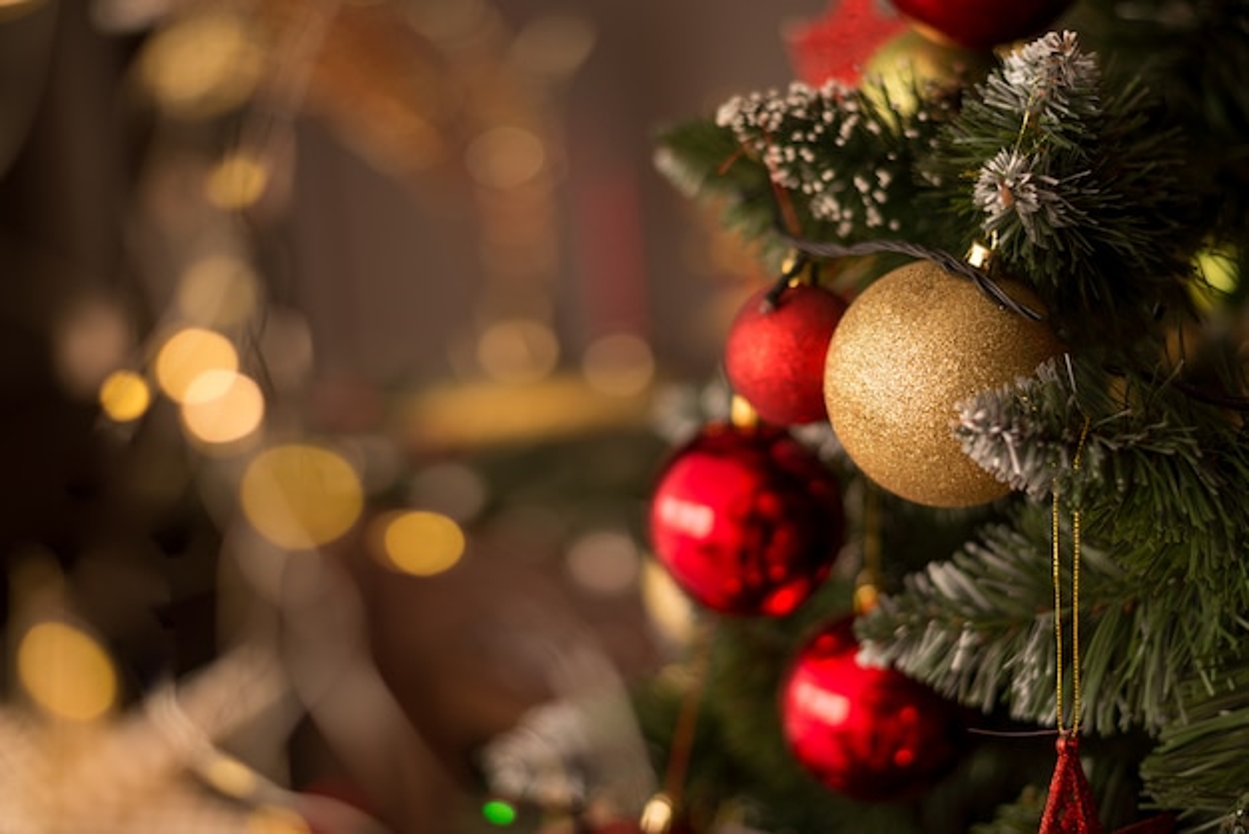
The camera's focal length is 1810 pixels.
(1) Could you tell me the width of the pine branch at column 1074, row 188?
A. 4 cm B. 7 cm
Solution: B.
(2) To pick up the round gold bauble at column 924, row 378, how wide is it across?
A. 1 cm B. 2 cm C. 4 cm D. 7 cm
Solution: D.
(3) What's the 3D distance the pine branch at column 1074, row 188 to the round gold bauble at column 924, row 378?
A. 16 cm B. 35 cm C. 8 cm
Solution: C.
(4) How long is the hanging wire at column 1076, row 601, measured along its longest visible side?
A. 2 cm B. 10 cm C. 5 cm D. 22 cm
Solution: B.
